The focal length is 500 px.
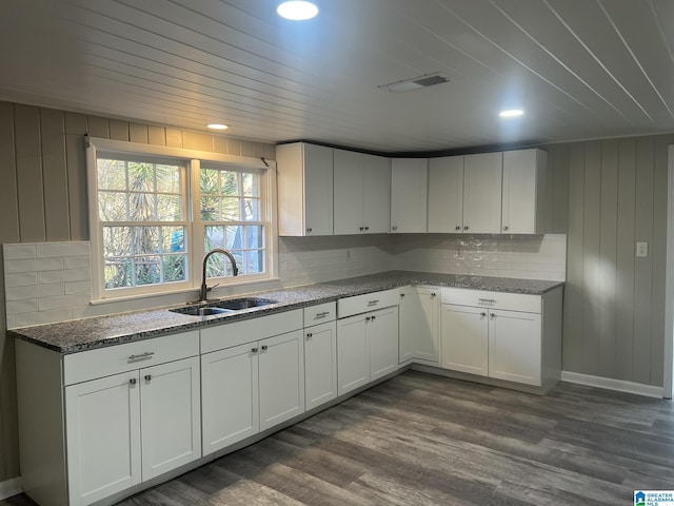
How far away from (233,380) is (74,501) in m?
1.02

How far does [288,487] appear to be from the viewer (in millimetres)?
2787

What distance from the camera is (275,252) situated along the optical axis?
4254 mm

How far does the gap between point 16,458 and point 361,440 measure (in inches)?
80.8

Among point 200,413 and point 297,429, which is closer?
point 200,413

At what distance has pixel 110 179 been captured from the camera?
3.22 m

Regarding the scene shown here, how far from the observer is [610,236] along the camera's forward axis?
4.28m

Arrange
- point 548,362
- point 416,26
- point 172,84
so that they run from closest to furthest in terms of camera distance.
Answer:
point 416,26, point 172,84, point 548,362

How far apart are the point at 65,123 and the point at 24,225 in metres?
0.64

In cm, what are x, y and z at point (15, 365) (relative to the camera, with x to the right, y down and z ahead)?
(-178, 62, 275)

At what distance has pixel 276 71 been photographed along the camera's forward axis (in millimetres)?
2252

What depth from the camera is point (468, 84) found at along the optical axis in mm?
2494

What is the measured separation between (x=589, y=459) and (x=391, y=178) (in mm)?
3030

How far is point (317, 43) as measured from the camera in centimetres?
191

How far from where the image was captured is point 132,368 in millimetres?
2590

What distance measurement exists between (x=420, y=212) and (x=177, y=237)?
2466 millimetres

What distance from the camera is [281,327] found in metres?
3.42

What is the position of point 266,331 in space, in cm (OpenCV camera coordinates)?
(-47, 52, 331)

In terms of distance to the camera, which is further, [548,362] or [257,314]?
[548,362]

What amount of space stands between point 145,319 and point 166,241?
0.76 m

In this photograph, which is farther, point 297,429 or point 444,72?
point 297,429

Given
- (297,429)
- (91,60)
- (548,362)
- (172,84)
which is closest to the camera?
(91,60)

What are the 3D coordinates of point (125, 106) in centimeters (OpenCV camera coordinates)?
(-122, -84, 288)
